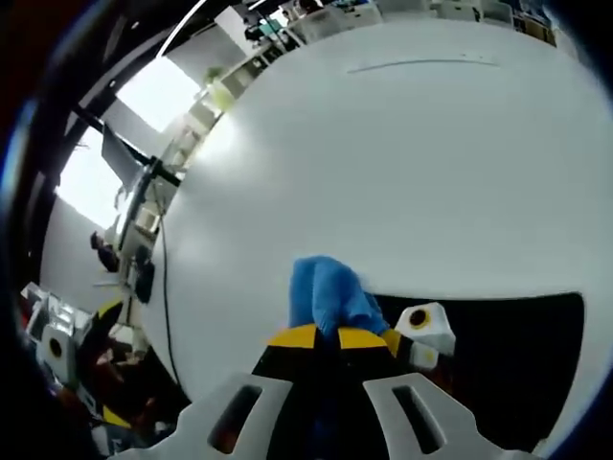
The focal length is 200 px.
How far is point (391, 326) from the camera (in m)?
0.113
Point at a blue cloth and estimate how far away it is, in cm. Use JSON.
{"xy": [329, 297], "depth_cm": 10.7}
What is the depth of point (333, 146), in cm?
21.2
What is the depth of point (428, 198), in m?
0.138
